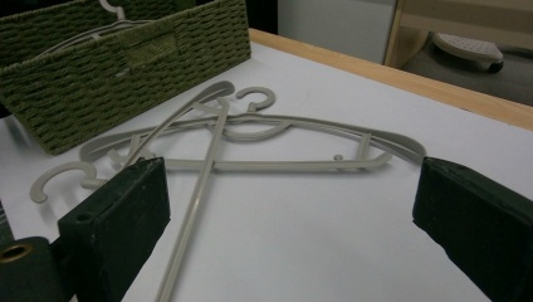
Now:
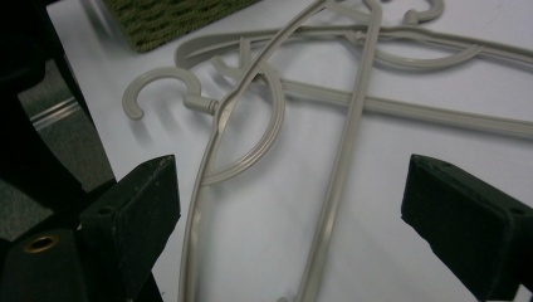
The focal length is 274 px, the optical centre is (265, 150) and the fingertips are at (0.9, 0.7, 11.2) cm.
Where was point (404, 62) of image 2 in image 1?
[244, 135]
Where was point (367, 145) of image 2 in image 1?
[217, 193]
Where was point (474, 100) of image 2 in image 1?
[289, 153]
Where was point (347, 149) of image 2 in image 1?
[201, 197]
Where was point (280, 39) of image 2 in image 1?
[159, 131]
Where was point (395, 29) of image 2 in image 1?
[240, 115]
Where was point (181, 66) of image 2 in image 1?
[85, 160]
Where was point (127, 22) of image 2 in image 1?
[41, 134]
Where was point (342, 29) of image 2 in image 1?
[205, 120]
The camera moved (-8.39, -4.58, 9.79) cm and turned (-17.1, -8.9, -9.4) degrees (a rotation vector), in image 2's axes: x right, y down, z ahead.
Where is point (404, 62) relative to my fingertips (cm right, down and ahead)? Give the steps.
Match in image 1: (244, 135)
Lens distortion: small
Without the rotation = (244, 135) rotated by (17.1, 8.9, 9.4) degrees = (297, 49)
Disparity in x = 297 - 404 = -107 px
Pixels from centre = 297 - 265 = 32 px
Depth = (focal length * move right - pixels from centre * move ahead) / disparity = (274 * (-8.39) - 32 * 9.79) / (-107) = (-2298.86 - 313.28) / (-107) = -2612.14 / (-107) = 24.4 cm
Right of the camera ≈ 12.4 cm
Down from the camera ≈ -8.0 cm
From the fingertips = (right, down, depth) - fingertips = (12.4, -8.0, 24.4) - (0.9, 0.7, 11.2) = (11.5, -8.7, 13.2) cm
Would closing now pinch that exact spot? no
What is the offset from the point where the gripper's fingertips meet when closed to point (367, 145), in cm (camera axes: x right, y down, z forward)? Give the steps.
Match in image 1: (217, 193)
Lens distortion: small
Without the rotation = (217, 193) rotated by (17.1, 8.9, 9.4) degrees = (261, 106)
Disparity in x = 261 - 367 = -106 px
Pixels from centre = 261 - 265 = -4 px
Depth = (focal length * move right - pixels from centre * move ahead) / disparity = (274 * (-8.39) - (-4) * 9.79) / (-106) = (-2298.86 - (-39.16)) / (-106) = -2259.7 / (-106) = 21.3 cm
Right of the camera = (x - centre x) * depth / focal length = (367 - 265) * 21.3 / 274 = 7.9 cm
Down from the camera = (y - centre y) * depth / focal length = (145 - 150) * 21.3 / 274 = -0.4 cm
From the fingertips = (right, down, depth) - fingertips = (7.9, -0.4, 21.3) - (0.9, 0.7, 11.2) = (7.0, -1.1, 10.1) cm
Would closing now pinch that exact spot? no
